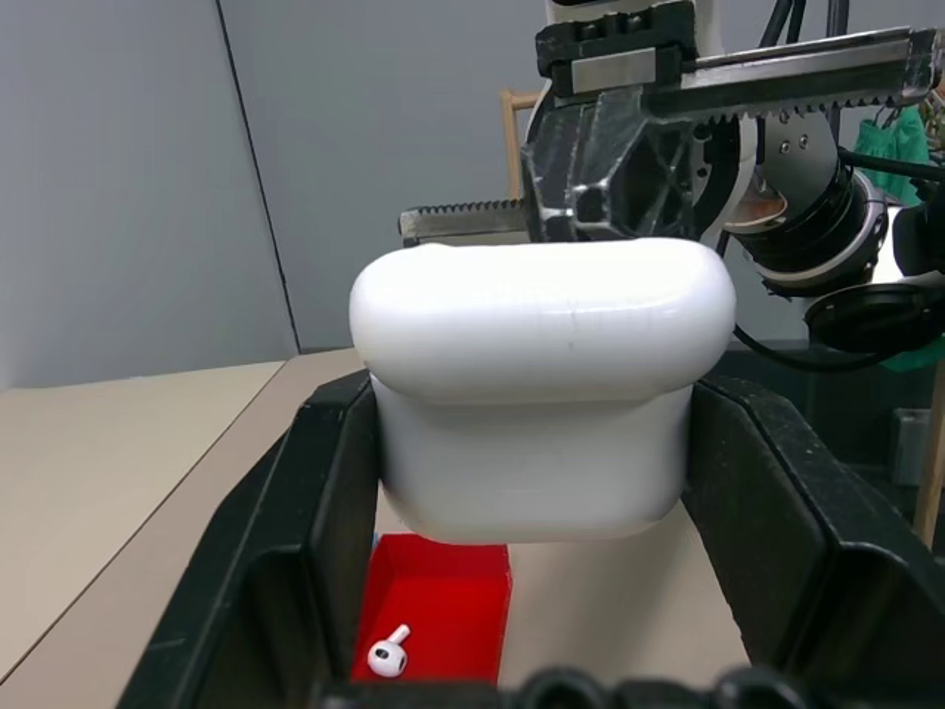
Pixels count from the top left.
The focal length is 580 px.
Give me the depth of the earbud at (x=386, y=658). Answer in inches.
~11.0 inches
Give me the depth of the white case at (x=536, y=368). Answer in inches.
~2.8 inches
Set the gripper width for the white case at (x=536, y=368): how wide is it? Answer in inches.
~1.7 inches
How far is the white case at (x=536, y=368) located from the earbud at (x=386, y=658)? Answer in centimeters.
~25.8 centimeters
